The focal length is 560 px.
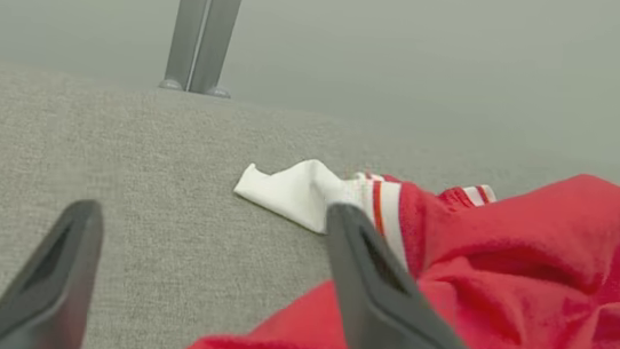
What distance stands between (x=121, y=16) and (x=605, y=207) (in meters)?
0.566

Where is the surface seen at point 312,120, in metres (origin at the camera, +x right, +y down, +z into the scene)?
(0.001, -0.043, 0.461)

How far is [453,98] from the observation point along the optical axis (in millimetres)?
874

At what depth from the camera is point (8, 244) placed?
0.742 feet

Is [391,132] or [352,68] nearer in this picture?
[391,132]

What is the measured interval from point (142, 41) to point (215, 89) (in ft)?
0.396

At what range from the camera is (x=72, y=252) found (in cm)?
8.4

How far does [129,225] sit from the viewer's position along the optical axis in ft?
0.868

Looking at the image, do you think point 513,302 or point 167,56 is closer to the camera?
point 513,302

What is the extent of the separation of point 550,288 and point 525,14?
64.5 centimetres

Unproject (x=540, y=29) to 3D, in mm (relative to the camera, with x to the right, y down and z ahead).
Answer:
(311, -200, 847)

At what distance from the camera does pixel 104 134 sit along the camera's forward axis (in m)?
0.327

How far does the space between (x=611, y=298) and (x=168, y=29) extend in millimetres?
568

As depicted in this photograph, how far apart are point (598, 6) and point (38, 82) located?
0.771 metres

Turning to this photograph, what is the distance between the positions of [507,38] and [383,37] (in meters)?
0.179

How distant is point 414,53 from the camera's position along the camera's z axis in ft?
2.664

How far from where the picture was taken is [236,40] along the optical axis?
730 millimetres

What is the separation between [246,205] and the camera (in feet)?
1.024

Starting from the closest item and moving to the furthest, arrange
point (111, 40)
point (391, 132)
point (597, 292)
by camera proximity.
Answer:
1. point (597, 292)
2. point (391, 132)
3. point (111, 40)

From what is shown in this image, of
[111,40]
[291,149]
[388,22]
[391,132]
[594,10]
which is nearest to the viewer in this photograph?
[291,149]

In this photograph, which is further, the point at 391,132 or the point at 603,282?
the point at 391,132

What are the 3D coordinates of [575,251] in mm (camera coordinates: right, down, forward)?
(116, 34, 272)

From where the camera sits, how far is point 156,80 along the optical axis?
28.57 inches
